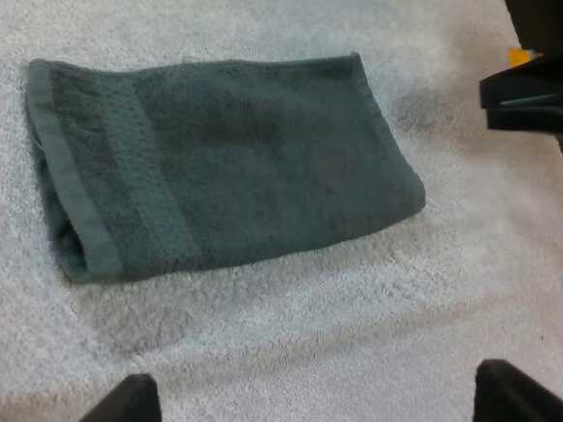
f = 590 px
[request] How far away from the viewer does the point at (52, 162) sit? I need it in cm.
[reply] 31.6cm
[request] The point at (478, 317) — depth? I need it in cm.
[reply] 47.5cm
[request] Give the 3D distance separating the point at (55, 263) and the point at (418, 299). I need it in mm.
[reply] 260mm
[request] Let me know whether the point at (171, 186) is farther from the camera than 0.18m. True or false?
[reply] True
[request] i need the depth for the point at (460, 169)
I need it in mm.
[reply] 511mm
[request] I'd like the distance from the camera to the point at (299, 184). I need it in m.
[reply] 0.411m
